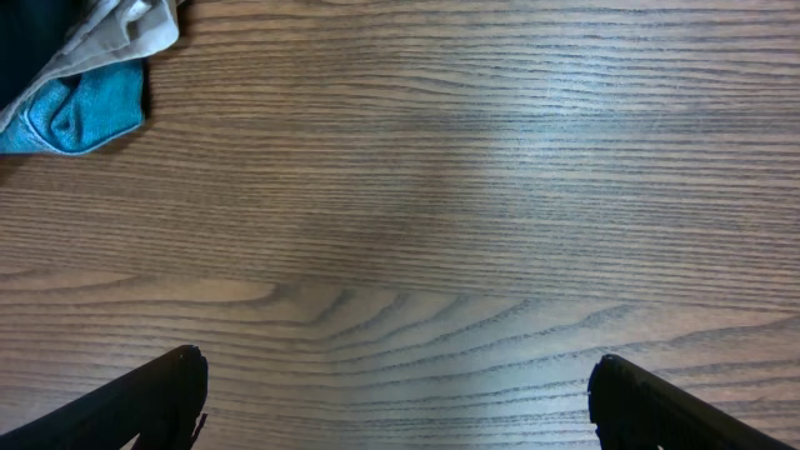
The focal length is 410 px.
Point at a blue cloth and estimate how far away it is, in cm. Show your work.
Pixel: (81, 111)
Edge pixels: (63, 78), (83, 153)
Size in the image = √((83 - 63)² + (153 - 78)²) = 78 px
Physical size ≈ 3.6 cm
Distance = focal length × physical size / size in the image = 410 × 3.6 / 78 = 18.9 cm
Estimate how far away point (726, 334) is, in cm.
19.1
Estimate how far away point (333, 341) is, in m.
0.23
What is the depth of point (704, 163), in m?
0.18
